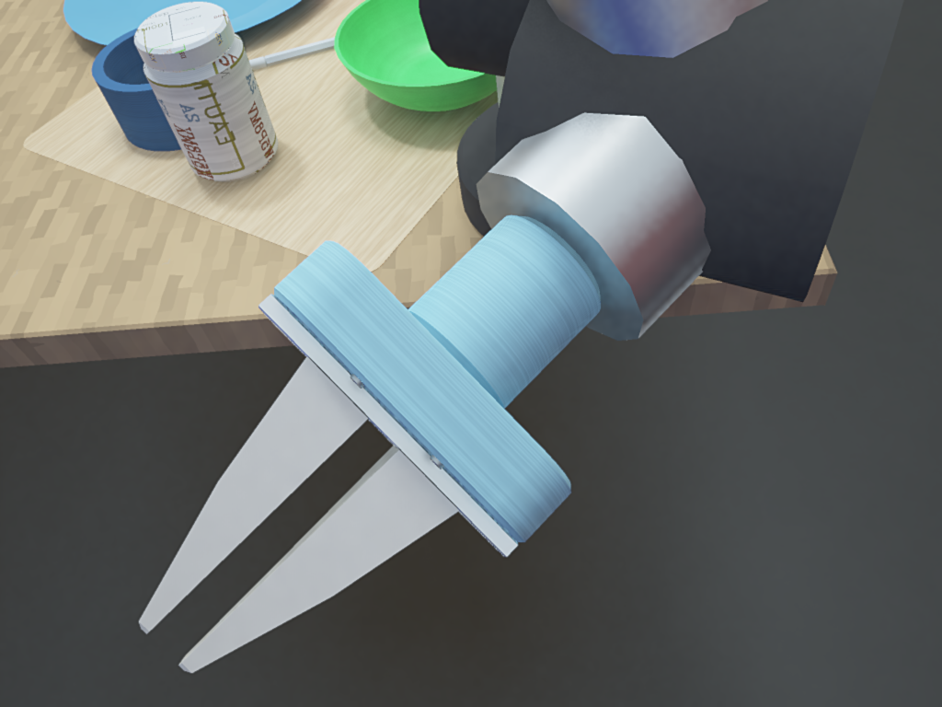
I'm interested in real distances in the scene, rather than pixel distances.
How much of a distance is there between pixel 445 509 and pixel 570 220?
0.095m

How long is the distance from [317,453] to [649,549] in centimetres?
87.7

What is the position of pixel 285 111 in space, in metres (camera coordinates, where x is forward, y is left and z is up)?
(0.554, 0.134, 0.175)

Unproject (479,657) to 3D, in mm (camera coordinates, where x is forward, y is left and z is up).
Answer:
(963, -11, -383)

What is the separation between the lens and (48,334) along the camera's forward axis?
0.442 meters

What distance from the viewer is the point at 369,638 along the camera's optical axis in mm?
992

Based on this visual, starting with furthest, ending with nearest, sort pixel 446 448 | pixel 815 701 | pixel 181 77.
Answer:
pixel 815 701, pixel 181 77, pixel 446 448

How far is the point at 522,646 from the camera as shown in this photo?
3.167 ft

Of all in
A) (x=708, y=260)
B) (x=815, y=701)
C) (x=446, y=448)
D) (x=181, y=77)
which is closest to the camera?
(x=446, y=448)

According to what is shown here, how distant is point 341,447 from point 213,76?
2.602 feet

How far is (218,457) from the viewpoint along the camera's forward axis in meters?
1.191

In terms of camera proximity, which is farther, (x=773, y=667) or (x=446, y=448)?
(x=773, y=667)

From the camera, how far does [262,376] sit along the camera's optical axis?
128.2cm

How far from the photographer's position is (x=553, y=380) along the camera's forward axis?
121.3 centimetres

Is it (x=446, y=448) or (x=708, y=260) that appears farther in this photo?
(x=708, y=260)

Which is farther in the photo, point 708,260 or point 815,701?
point 815,701

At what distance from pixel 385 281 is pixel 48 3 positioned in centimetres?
51.8

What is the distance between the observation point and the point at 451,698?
937 mm

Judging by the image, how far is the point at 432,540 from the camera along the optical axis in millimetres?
1067

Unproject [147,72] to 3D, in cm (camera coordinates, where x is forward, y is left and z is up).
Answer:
(45.5, 19.3, 16.8)

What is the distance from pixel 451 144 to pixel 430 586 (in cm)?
68.9

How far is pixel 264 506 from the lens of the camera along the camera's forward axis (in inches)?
9.06

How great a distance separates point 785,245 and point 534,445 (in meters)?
0.097
